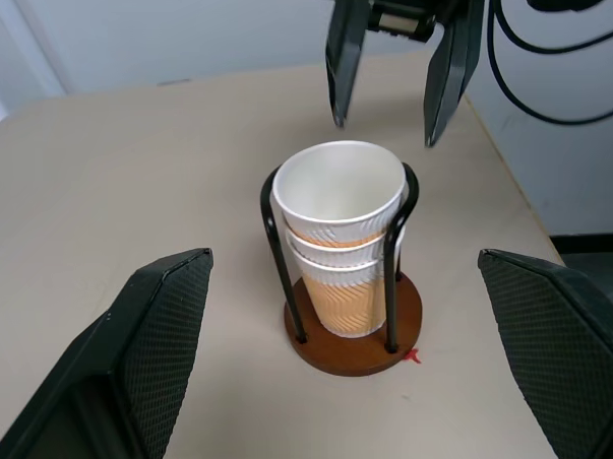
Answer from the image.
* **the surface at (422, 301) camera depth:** 30 cm
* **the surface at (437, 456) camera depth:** 22 cm
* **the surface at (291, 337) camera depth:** 29 cm
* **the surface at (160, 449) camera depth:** 7 cm
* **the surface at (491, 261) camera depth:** 10 cm
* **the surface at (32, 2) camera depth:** 78 cm
